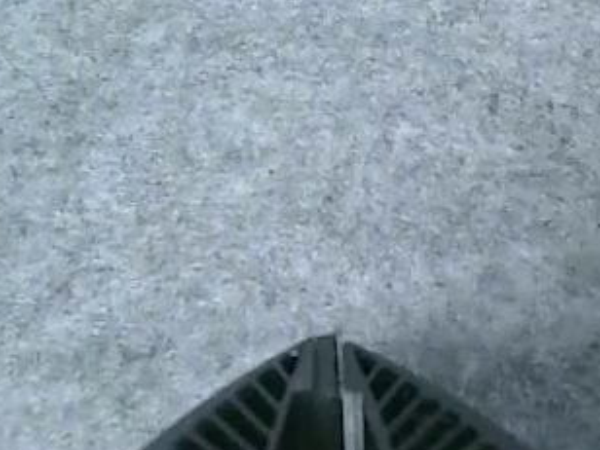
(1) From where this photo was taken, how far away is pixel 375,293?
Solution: roughly 187 mm
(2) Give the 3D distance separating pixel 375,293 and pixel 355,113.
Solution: roughly 46 mm
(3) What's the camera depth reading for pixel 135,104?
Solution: roughly 211 mm
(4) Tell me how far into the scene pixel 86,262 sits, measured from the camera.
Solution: roughly 194 mm
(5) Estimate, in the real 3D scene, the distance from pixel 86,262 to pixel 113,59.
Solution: roughly 53 mm
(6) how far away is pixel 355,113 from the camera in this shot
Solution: roughly 208 mm
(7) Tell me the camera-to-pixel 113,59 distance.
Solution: roughly 217 mm
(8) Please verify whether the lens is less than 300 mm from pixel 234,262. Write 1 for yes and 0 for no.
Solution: 1
